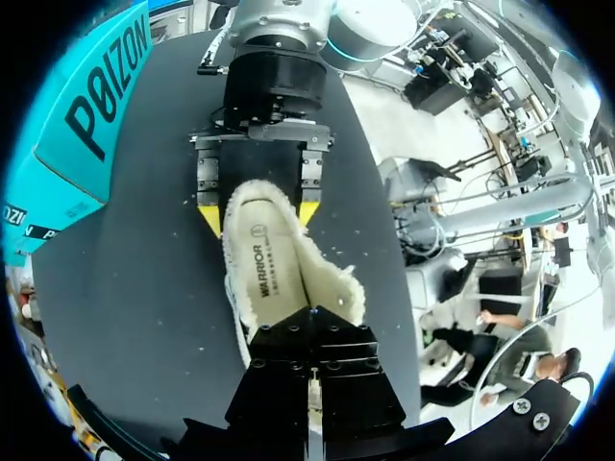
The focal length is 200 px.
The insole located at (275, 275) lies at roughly 19 cm from the camera.
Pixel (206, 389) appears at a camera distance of 16 cm.
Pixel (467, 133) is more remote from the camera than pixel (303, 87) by 195 cm.
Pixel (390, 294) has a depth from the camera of 27 cm.
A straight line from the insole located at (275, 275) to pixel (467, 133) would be 333 cm long.
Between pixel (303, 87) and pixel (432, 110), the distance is 233 cm.
